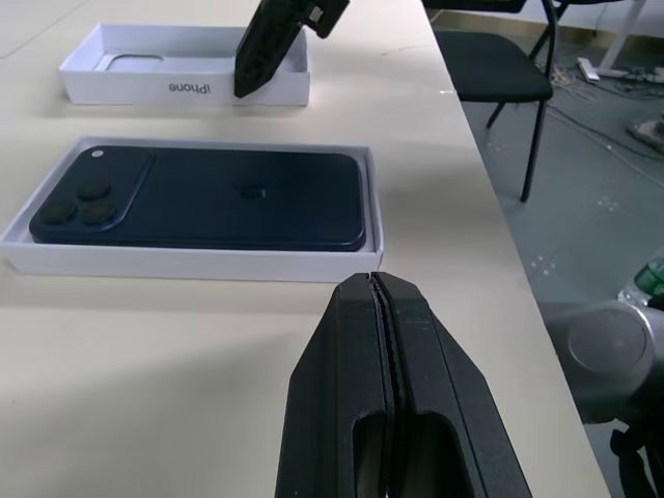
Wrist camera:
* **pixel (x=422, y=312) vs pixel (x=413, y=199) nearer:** pixel (x=422, y=312)
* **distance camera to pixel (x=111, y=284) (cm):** 18
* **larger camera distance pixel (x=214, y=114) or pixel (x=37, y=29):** pixel (x=37, y=29)
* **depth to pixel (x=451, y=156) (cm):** 28
